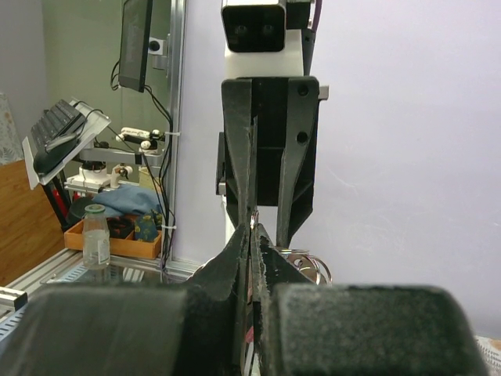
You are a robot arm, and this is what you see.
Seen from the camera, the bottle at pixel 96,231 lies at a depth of 78 cm.
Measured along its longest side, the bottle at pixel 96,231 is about 17 cm.
